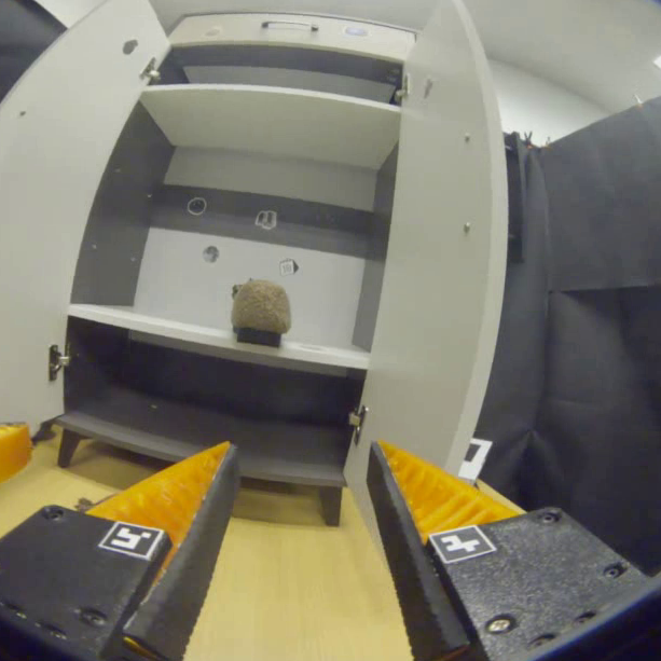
The shelf shoe is fixed. To meet it, should the small white card go farther from the camera or closer to the camera? Reply with one of those two words.
closer
Tell me whether the shelf shoe is left or right of the small white card in the image.
left
On the screen, to get to the shelf shoe, which vertical direction does the small white card need to take?
up
In the robot's view, is the shelf shoe narrower than 3 cm?
No.
